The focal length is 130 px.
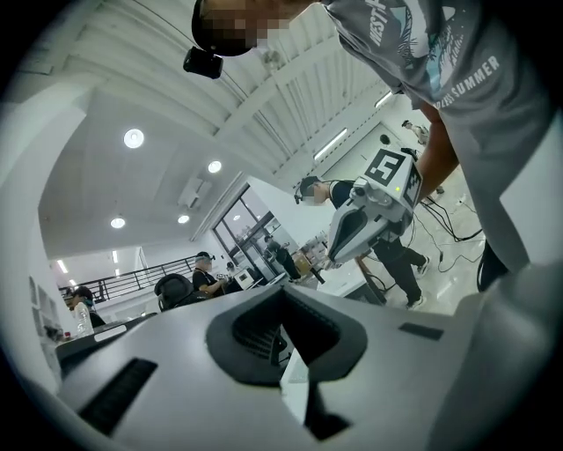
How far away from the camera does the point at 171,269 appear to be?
14.938 ft

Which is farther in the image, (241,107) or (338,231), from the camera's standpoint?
(241,107)

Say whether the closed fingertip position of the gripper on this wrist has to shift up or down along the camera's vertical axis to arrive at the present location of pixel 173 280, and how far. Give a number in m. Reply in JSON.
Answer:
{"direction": "down", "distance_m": 0.272}

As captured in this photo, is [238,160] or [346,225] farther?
[238,160]

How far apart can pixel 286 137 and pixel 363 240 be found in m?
2.908

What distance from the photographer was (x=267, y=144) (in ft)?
7.614

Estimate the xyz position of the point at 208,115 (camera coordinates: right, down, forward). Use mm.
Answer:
(-864, -1284, 1201)

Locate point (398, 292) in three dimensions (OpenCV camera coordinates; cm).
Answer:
(139.5, 83.0, 118.0)

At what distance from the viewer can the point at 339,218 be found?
22.0cm

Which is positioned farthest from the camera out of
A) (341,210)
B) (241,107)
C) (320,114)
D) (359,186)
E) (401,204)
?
(320,114)

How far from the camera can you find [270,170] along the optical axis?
305.6 centimetres

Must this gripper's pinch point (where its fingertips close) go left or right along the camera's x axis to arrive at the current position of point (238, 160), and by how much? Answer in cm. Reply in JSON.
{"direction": "left", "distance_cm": 66.8}

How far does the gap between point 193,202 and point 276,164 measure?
3845 millimetres

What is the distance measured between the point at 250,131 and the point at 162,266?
603.3 centimetres

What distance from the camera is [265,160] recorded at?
2.669m

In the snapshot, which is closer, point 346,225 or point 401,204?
point 401,204

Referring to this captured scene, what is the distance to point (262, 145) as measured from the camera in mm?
2258

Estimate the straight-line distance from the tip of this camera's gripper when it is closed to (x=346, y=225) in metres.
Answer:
0.159

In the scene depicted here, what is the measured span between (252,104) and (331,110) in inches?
89.45

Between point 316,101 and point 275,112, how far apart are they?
3.263 feet

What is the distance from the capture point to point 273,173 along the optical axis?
3.174 m

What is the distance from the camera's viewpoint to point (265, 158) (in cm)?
258.5

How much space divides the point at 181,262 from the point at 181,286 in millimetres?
6250

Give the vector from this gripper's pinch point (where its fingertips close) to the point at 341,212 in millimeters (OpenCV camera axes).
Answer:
(98, -73, 113)

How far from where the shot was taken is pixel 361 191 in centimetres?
19.7

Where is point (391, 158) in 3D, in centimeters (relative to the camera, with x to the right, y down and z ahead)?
(17.6, -10.5, 16.3)

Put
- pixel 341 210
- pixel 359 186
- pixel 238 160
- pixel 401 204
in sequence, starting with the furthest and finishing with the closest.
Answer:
pixel 238 160
pixel 341 210
pixel 359 186
pixel 401 204
